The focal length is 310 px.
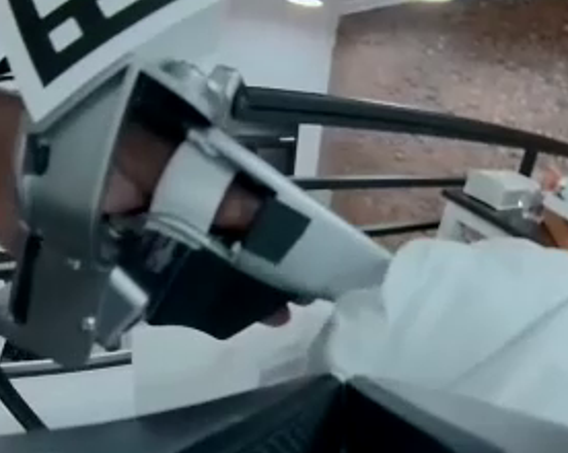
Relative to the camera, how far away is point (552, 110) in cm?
207.3

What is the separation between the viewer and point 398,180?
91.7cm

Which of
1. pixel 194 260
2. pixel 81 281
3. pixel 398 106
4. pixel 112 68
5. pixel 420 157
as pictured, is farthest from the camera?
pixel 420 157

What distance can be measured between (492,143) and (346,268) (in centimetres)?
118.8

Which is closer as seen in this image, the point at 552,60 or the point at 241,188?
the point at 241,188

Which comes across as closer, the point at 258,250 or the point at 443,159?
the point at 258,250

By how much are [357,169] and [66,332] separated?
218.82 inches

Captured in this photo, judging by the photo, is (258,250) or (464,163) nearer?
(258,250)

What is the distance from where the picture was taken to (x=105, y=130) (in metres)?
0.10

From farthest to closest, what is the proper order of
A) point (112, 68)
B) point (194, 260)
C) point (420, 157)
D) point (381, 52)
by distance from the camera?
point (381, 52)
point (420, 157)
point (194, 260)
point (112, 68)

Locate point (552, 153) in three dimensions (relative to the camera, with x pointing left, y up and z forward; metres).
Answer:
(-1.294, 0.369, 1.145)

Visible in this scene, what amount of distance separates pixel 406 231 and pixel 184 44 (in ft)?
3.39

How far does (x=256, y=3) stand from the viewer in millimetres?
4965

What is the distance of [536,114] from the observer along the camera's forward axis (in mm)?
2243

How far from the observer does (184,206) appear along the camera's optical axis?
0.391ft

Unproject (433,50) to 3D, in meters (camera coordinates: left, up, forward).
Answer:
(-1.867, 2.334, 3.413)

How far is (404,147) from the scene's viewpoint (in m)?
4.15

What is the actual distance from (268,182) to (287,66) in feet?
21.16

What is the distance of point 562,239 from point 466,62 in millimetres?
3405

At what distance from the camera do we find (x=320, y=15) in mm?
5403

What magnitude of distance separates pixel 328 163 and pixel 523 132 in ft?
18.13

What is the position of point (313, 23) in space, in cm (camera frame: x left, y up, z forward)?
(-45.9, 398.2, 545.7)

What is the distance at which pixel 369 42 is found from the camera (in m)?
4.73
